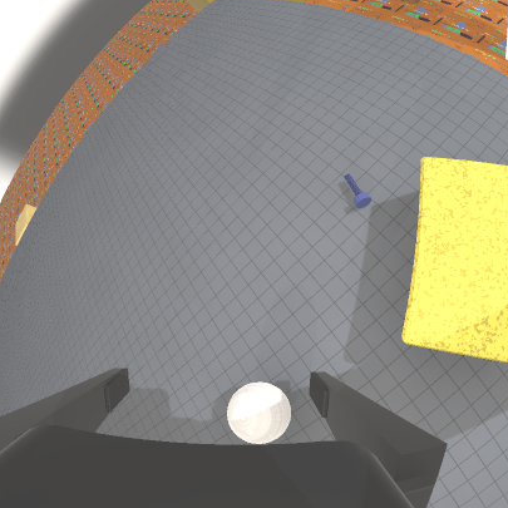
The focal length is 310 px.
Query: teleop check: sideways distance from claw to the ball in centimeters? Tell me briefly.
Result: 2.2 cm to the right, more or less.
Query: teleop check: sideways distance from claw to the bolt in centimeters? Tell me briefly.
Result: 9.0 cm to the right, more or less.
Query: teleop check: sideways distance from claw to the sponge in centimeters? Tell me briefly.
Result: 12.4 cm to the right, more or less.
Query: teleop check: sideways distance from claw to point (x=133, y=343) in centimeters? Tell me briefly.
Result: 9.0 cm to the left, more or less.
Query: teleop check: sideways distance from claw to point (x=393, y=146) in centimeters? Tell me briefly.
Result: 12.3 cm to the right, more or less.
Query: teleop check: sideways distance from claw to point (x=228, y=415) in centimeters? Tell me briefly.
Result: 0.5 cm to the right, more or less.
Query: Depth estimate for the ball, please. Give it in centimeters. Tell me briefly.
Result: Its depth is about 16.2 cm.
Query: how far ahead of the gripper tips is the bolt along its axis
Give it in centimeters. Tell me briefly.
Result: Around 3.1 cm forward.
